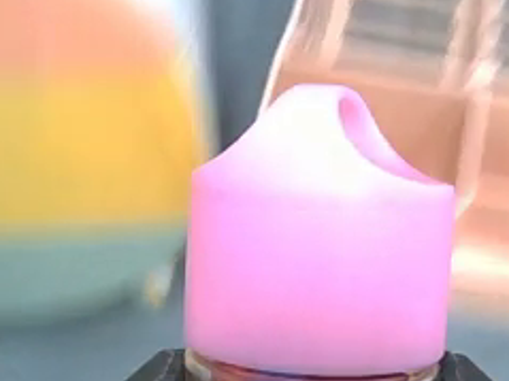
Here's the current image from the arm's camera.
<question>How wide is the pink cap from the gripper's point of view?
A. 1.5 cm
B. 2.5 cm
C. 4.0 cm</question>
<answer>C</answer>
